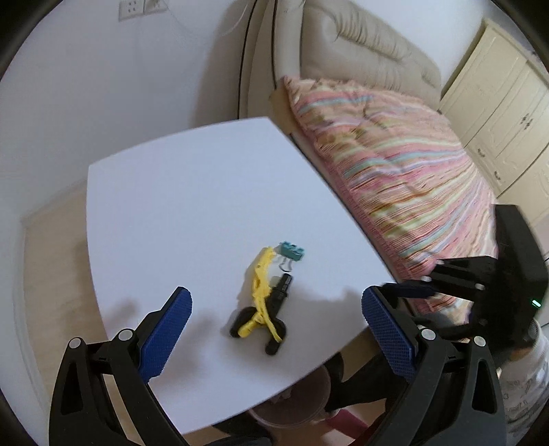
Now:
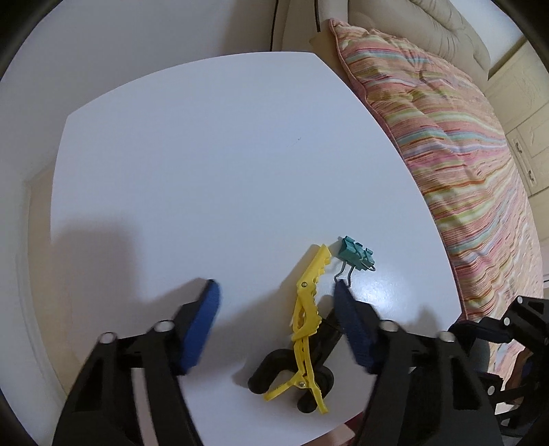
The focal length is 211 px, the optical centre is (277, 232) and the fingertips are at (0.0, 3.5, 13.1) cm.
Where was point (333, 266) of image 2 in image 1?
[277, 259]
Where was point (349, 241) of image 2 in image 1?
[286, 244]
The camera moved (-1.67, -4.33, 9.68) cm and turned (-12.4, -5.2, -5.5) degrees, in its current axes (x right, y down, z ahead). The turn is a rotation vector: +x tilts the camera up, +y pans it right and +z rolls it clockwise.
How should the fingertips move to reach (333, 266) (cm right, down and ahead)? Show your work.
In image 1: (277, 259)
Lens distortion: small
Without the rotation = (277, 259) rotated by (12.4, 5.2, 5.5) degrees = (296, 214)
Parallax in y = 214 - 266 = -52 px
Pixels from centre = 214 - 232 = -18 px
Depth = (focal length * move down - pixels from centre * move ahead) / parallax = (211 * (-4.33) - (-18) * 9.68) / (-52) = (-913.63 - (-174.24)) / (-52) = -739.39 / (-52) = 14.2 cm
Right of the camera = (x - centre x) * depth / focal length = (333 - 277) * 14.2 / 211 = 3.8 cm
Down from the camera = (y - centre y) * depth / focal length = (266 - 232) * 14.2 / 211 = 2.3 cm
From the fingertips = (right, down, depth) - fingertips = (3.8, 2.3, 14.2) - (0.0, 3.5, 13.1) = (3.8, -1.2, 1.1) cm
Between the fingers? maybe
